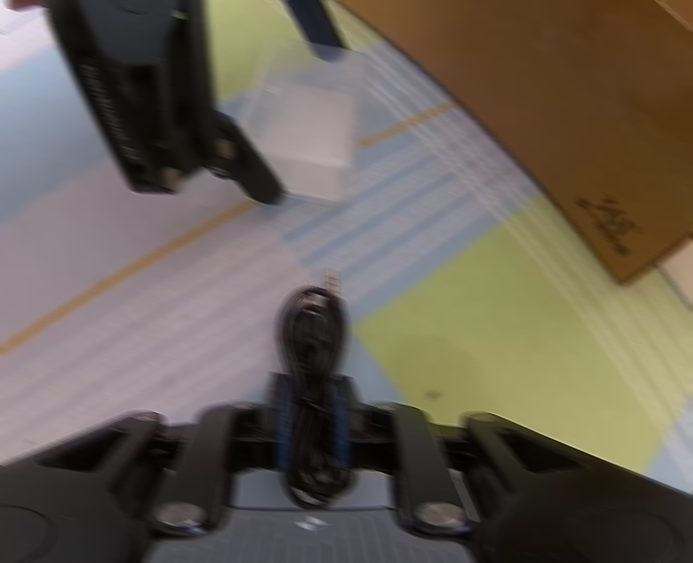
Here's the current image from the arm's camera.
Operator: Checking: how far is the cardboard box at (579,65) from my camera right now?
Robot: I'd say 15.6 centimetres.
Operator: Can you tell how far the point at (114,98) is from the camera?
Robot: That's 10.5 centimetres.
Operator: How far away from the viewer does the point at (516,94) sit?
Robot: Maybe 20.0 centimetres.
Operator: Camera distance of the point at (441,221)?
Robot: 21.0 centimetres from the camera.
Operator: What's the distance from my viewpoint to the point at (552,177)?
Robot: About 21.1 centimetres from the camera.
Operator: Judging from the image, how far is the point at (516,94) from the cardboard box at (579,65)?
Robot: approx 4.7 centimetres
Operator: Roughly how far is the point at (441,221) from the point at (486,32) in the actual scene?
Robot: About 10.2 centimetres apart.
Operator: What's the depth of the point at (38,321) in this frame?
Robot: It's about 16.6 centimetres away.
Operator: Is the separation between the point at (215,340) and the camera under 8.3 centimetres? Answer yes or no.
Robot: no
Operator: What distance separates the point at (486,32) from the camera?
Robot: The camera is 18.9 centimetres from the point at (486,32).
